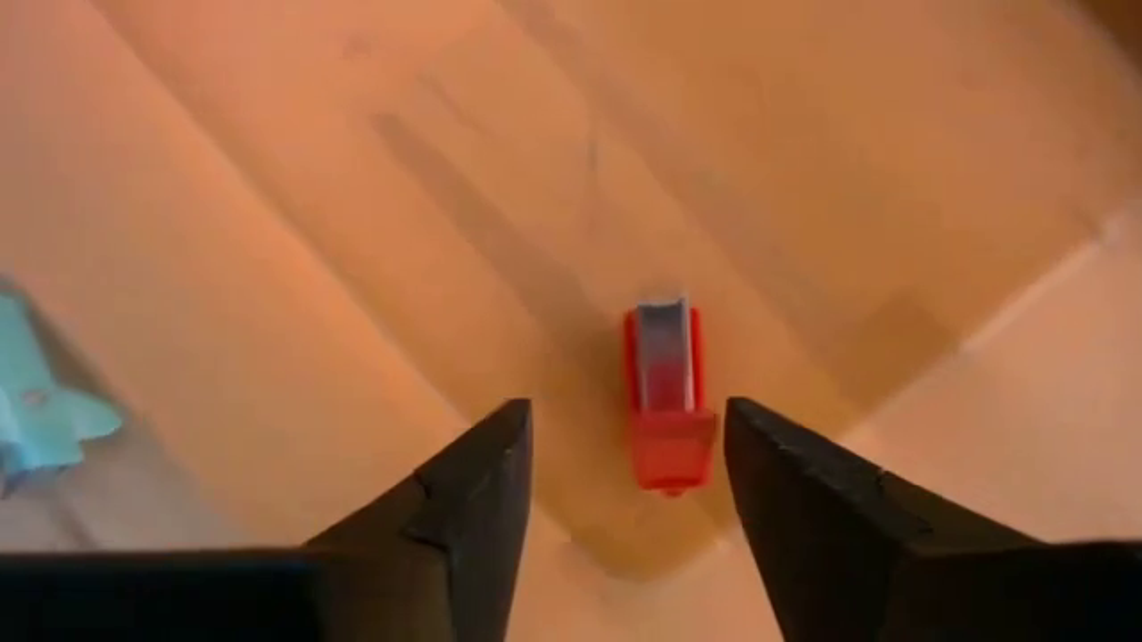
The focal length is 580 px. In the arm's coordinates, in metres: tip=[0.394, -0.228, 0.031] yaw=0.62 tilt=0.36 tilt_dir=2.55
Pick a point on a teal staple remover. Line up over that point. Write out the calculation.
Teal staple remover: pixel (54, 416)
Spot straight below the gripper: (641, 402)
Gap right in the image ≈ -0.145 m
Gap up in the image ≈ -0.006 m
Image right, in the arm's axes = (cos(yaw), sin(yaw)) = (cos(0.62), sin(0.62)) = (0.814, 0.581)
Image up, in the arm's axes = (-sin(yaw), cos(yaw)) = (-0.581, 0.814)
Move = gap right * image right + gap up * image up = -0.145 * (0.814, 0.581) + (-0.006) * (-0.581, 0.814) = (-0.115, -0.089) m
New position = tip + move = (0.394, -0.228) + (-0.115, -0.089) = (0.279, -0.317) m
Distance to move = sqrt((-0.115)^2 + (-0.089)^2) = 0.145 m
Already lined up (within 0.02 m)? 0.145 >= 0.02, so no
